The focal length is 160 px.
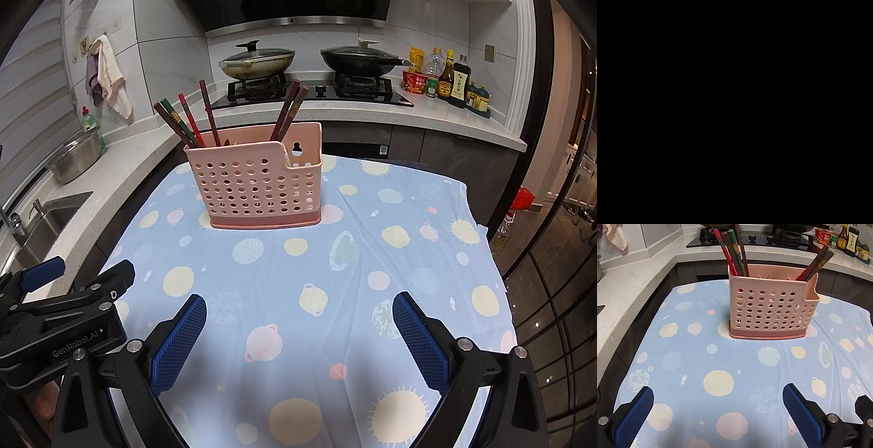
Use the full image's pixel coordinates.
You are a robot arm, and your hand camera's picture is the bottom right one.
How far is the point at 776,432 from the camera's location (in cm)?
21.3

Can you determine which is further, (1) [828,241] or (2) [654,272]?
(1) [828,241]

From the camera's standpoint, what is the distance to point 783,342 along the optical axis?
345mm

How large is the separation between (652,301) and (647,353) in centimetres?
22.2

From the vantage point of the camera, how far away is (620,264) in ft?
1.978

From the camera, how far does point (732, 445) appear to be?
0.199 metres

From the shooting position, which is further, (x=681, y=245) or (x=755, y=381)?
(x=681, y=245)

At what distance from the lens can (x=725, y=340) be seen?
34.2 cm

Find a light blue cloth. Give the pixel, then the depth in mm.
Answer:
(691, 368), 292 mm

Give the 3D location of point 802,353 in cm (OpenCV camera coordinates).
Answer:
(14.8, 3.6, 32.4)

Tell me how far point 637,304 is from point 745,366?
32.9cm

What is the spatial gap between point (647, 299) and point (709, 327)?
0.770ft

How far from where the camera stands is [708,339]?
34.2 centimetres

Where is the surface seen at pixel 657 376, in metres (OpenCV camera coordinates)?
(-0.148, 0.078, 0.274)

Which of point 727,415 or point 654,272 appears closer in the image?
point 727,415

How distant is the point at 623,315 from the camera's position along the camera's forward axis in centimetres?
31.7

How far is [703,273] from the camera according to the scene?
0.700m

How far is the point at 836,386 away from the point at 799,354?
0.108m

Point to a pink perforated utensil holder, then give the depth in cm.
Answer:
[772,307], 28.8 cm
